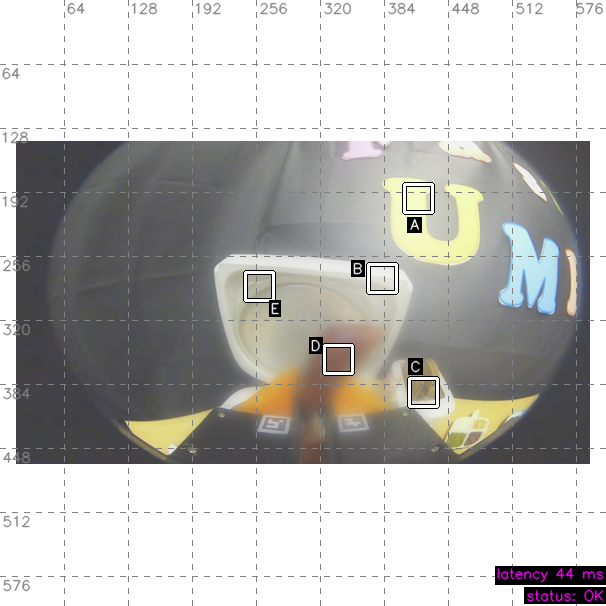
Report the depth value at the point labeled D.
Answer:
Around 7.2 centimetres
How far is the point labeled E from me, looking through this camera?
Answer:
Around 19.7 centimetres
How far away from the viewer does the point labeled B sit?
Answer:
Around 16.4 centimetres
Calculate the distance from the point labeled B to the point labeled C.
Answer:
Around 25.9 centimetres
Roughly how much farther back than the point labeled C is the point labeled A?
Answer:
Around 14.8 centimetres
